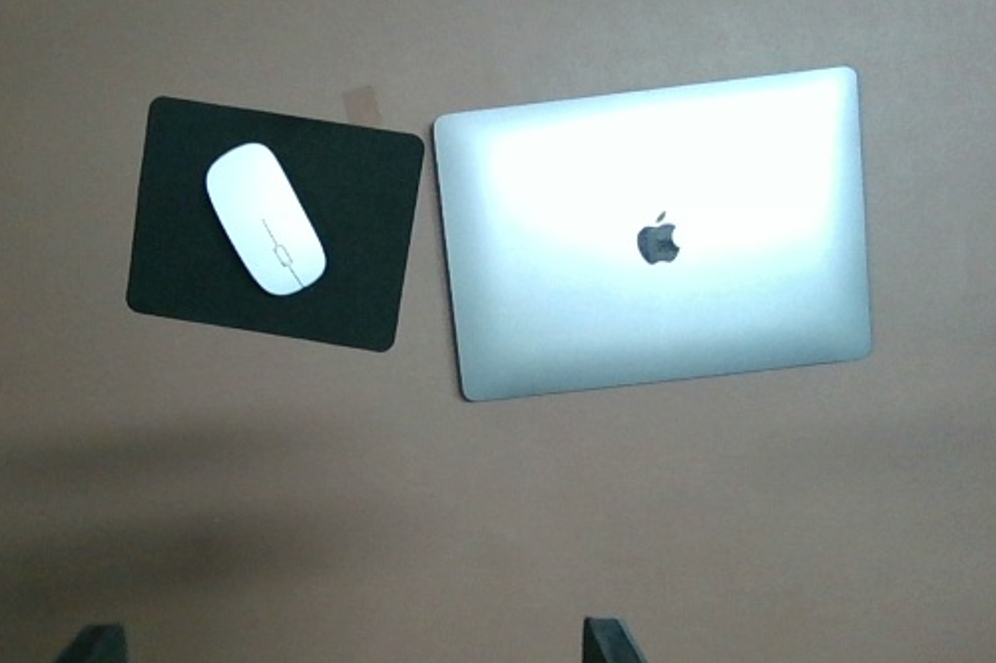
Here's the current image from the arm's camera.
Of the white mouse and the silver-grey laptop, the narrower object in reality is the white mouse.
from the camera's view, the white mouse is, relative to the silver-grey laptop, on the left.
